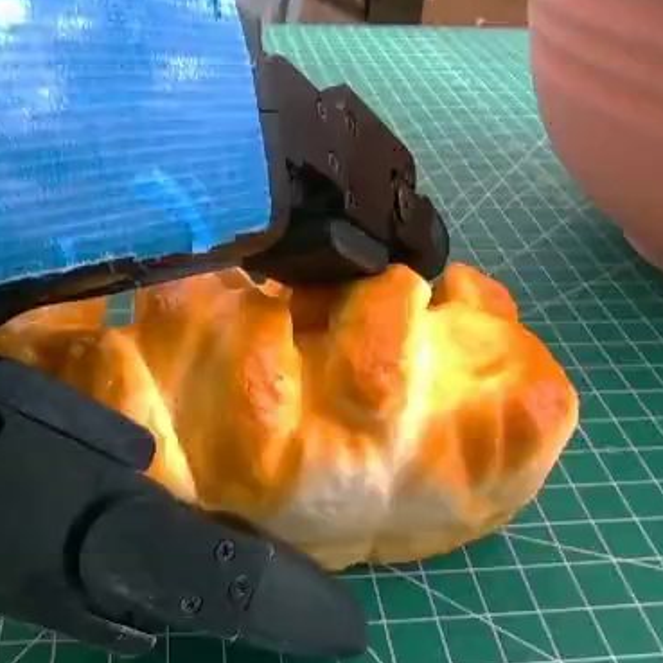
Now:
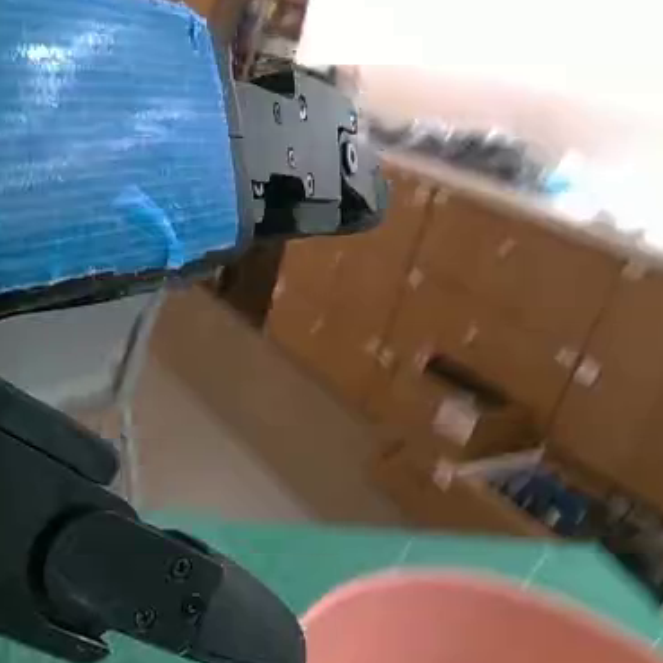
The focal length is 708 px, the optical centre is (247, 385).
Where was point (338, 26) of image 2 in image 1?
out of view
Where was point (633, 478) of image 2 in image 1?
out of view
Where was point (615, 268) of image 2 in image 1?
out of view
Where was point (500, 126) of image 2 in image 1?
out of view
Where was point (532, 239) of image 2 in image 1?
out of view
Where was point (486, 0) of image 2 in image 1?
out of view
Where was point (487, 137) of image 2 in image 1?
out of view
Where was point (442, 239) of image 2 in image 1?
out of view
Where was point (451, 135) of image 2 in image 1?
out of view
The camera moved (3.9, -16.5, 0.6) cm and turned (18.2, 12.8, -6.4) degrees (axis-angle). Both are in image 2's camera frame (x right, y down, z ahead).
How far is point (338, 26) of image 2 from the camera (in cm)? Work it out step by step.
In image 1: out of view, so can't triangulate
Depth ≈ 279.8 cm
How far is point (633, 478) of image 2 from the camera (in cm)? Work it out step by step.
In image 1: out of view, so can't triangulate
Depth ≈ 167.3 cm
